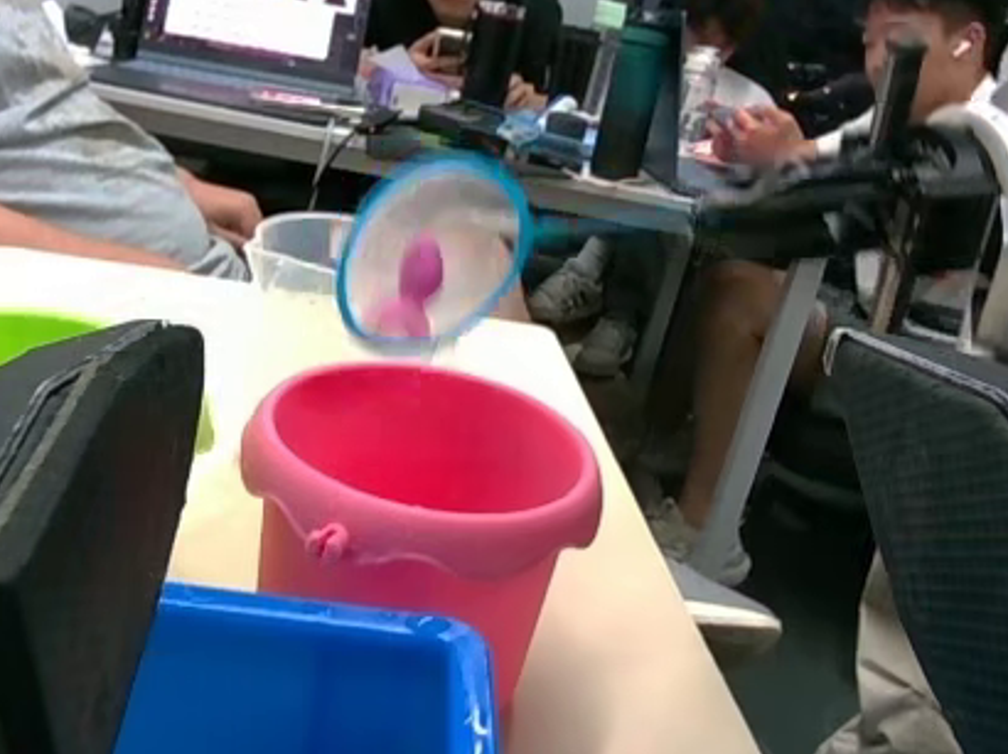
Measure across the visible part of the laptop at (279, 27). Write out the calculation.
True size ≈ 33.2 cm
Endpoints: (148, 5), (361, 42)
Size in the image = sqrt((361 - 148)^2 + (42 - 5)^2) = 216 px
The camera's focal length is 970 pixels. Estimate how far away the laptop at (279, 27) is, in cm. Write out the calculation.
Distance = focal length * true size / size in the image = 970 * 33.2 / 216 = 149.1 cm
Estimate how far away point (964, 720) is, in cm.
7.6
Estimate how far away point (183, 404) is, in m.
0.092
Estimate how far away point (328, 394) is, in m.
0.348
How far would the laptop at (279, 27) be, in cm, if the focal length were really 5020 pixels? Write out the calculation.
Distance = focal length * true size / size in the image = 5020 * 33.2 / 216 = 771.6 cm
